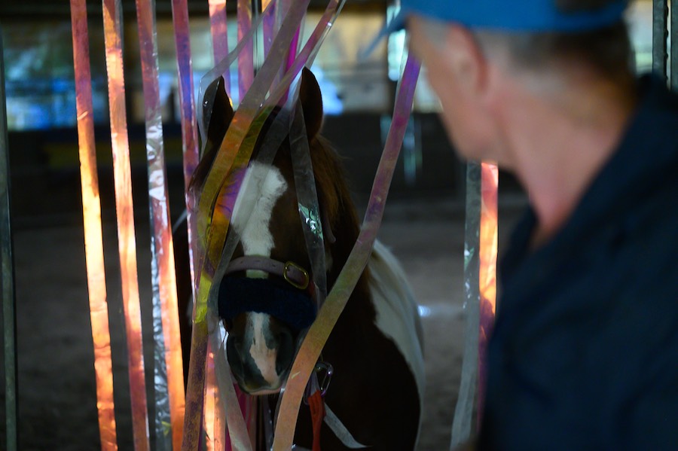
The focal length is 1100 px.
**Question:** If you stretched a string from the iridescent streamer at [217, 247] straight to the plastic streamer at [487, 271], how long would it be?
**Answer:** 56.2 cm.

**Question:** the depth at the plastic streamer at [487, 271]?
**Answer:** 221.8 cm.

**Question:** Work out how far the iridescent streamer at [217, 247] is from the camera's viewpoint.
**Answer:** 202.4 cm.

